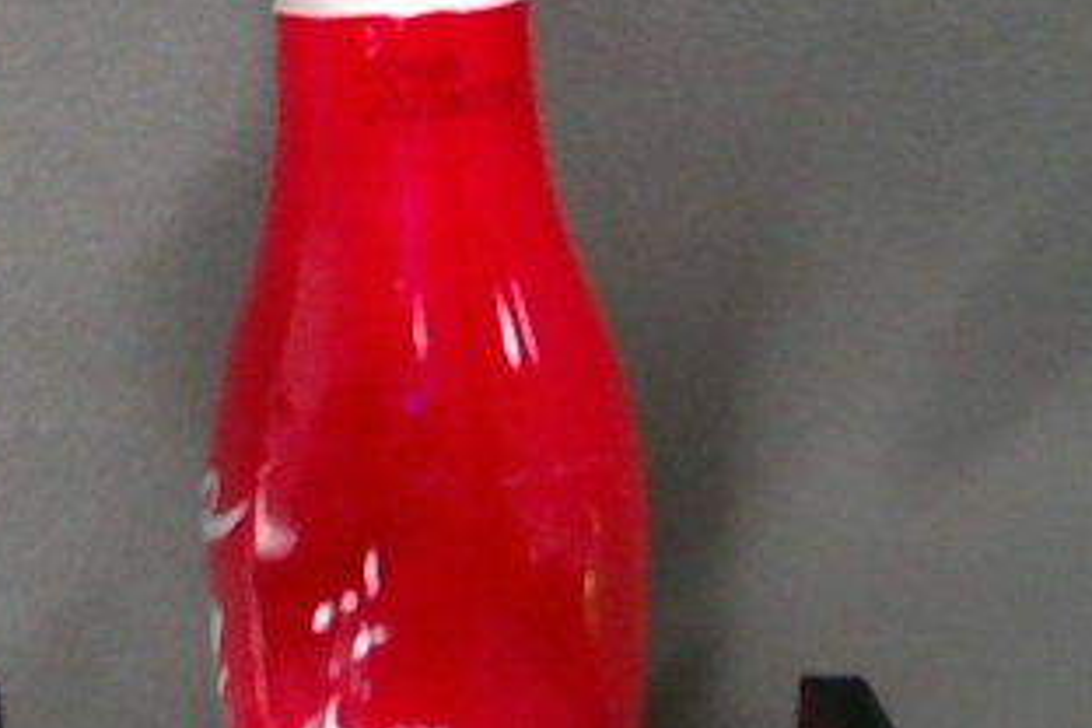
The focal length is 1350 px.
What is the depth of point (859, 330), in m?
0.17
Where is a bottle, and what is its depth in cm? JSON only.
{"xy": [428, 488], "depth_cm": 12.3}
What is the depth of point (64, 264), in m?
0.17
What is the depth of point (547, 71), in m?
0.17
